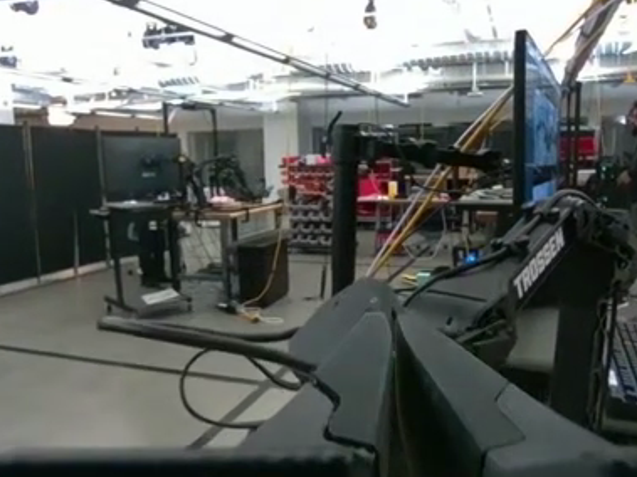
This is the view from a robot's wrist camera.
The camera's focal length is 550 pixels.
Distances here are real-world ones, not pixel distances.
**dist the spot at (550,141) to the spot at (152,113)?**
538 cm

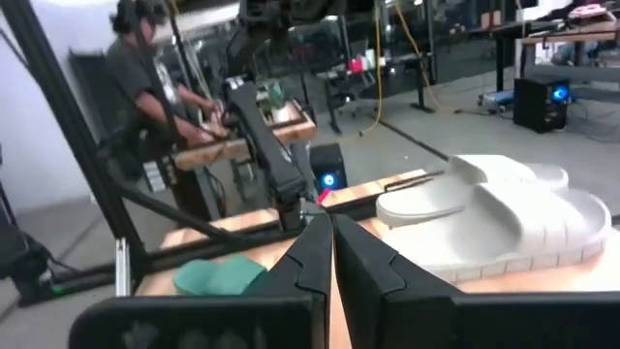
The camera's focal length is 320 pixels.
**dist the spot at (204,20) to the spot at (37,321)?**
437 cm

